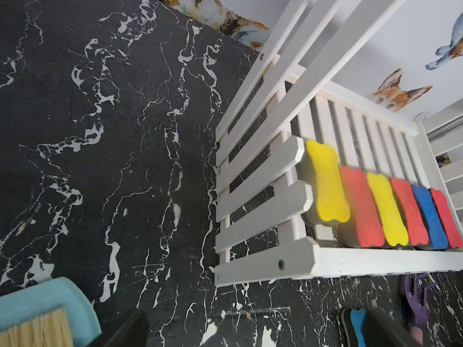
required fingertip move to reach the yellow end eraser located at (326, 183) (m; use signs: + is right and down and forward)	0.058, -0.008, 0.110
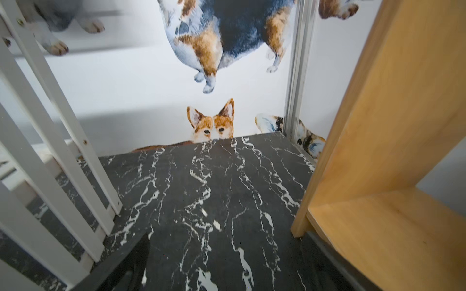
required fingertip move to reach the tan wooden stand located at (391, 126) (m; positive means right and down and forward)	0.137, -0.042, 0.068
